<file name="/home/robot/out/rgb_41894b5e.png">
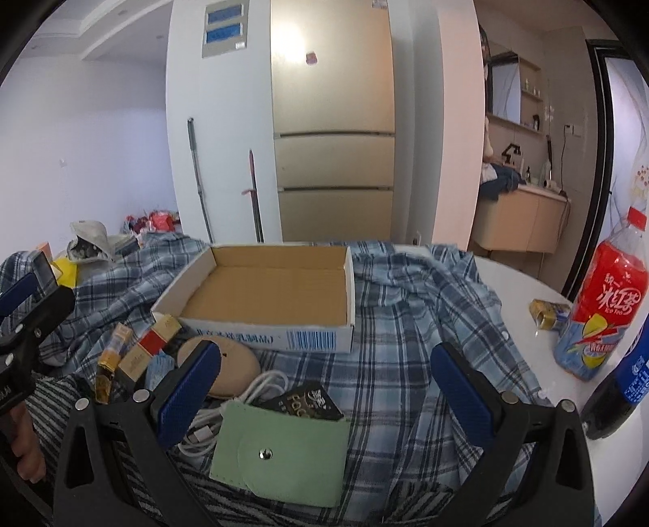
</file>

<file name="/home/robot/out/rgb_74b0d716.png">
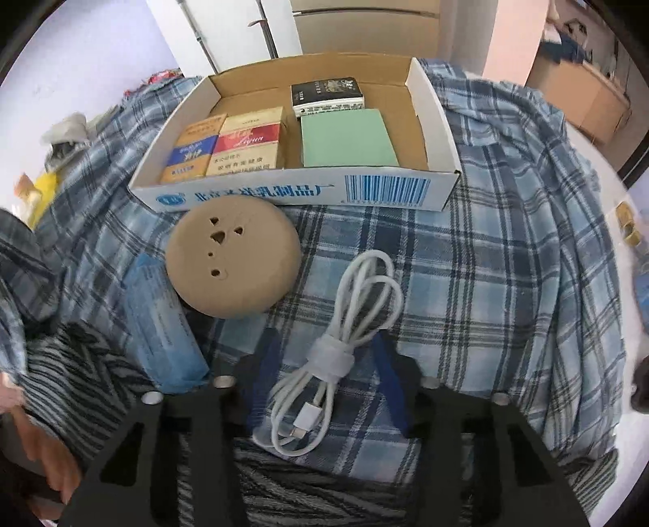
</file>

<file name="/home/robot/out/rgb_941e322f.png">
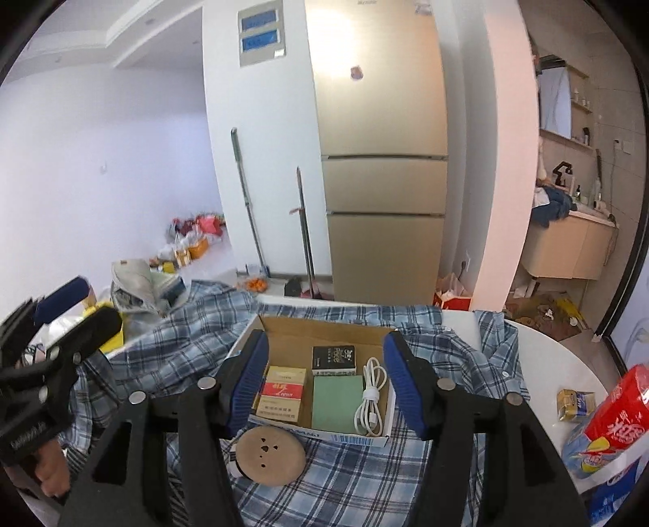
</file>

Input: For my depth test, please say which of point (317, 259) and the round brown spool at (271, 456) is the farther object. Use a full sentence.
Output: Of point (317, 259) and the round brown spool at (271, 456), the more remote from the camera is point (317, 259).
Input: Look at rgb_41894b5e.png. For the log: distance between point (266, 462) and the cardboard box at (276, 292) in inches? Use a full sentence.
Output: The 3D distance between point (266, 462) and the cardboard box at (276, 292) comes to 9.6 inches.
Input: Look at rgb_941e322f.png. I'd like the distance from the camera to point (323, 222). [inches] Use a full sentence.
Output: Seen from the camera, point (323, 222) lies at a depth of 65.0 inches.
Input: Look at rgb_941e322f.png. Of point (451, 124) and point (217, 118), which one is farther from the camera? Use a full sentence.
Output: Of point (217, 118) and point (451, 124), the more distant from the viewpoint is point (217, 118).
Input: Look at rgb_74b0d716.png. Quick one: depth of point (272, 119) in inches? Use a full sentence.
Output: Seen from the camera, point (272, 119) lies at a depth of 6.8 inches.
